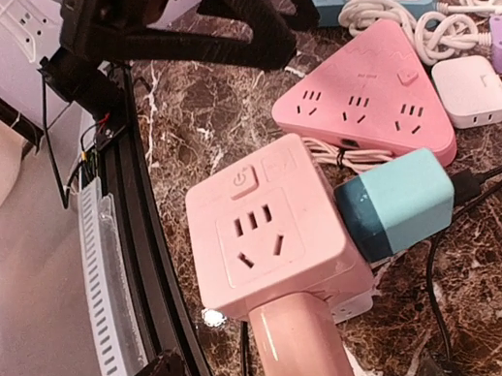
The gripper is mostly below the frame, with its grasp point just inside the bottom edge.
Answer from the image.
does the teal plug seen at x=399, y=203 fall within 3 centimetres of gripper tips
no
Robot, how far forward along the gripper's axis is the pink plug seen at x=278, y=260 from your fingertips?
Roughly 3.3 centimetres.
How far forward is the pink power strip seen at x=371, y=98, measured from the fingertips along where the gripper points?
Around 18.4 centimetres forward.
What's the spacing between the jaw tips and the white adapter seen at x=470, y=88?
Estimated at 23.6 centimetres.
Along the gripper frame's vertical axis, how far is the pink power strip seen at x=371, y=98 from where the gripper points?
Move 5.6 centimetres up.
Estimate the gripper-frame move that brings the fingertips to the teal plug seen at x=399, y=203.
In the gripper's own frame, the offset from the fingertips to the teal plug seen at x=399, y=203 is 3.6 centimetres right, 3.5 centimetres up and 4.8 centimetres forward.
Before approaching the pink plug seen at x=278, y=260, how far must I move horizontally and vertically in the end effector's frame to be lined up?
The gripper should go 0.8 centimetres left and 2.0 centimetres up.
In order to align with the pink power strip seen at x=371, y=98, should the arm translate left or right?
The answer is right.
